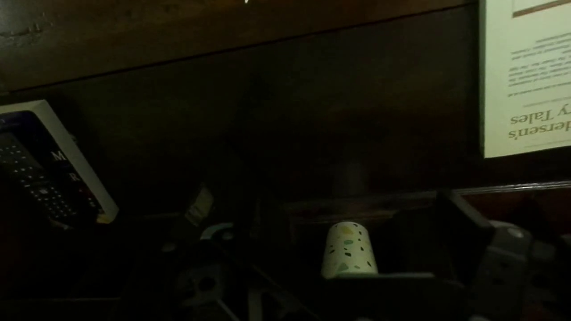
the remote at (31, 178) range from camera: 44.2 centimetres
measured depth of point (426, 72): 33.5 centimetres
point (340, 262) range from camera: 40.1 centimetres
